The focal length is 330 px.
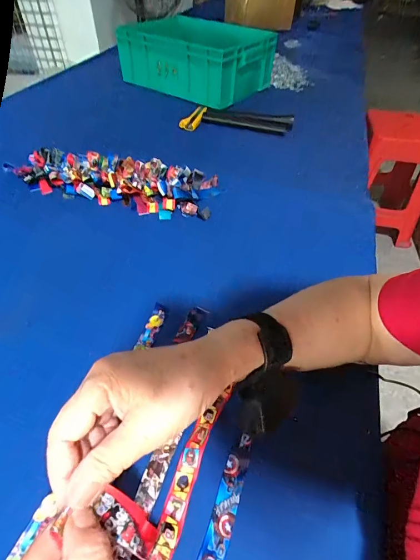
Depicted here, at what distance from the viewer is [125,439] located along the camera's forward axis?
0.216m

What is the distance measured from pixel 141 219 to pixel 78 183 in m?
0.148

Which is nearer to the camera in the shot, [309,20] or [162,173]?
[162,173]

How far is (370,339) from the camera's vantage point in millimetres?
353

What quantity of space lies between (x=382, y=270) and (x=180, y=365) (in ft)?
5.436

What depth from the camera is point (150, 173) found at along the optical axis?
2.090 feet

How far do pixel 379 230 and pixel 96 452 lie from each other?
168.5 centimetres

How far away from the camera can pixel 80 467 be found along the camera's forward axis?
0.210 metres

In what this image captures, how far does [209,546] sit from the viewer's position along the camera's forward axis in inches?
11.05

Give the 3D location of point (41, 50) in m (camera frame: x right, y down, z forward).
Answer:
(-0.893, -1.221, 1.758)

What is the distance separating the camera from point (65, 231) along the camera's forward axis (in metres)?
0.595

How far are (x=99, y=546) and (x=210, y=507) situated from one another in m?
0.138

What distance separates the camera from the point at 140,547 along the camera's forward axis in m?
0.220

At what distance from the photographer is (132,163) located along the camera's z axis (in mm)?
651

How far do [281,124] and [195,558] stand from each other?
0.854 m

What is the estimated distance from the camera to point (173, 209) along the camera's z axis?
0.592 meters

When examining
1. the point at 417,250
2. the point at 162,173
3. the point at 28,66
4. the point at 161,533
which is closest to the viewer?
the point at 161,533

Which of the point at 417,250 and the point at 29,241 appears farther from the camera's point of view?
the point at 417,250

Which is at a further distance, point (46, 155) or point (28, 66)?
point (28, 66)

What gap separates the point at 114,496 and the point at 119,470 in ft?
0.105

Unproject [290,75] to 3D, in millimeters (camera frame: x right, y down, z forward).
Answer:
(249, -632, 1024)

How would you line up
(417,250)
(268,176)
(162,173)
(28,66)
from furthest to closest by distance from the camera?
(28,66) → (417,250) → (268,176) → (162,173)

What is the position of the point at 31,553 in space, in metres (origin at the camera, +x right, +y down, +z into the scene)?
(-0.103, 0.157, 0.190)
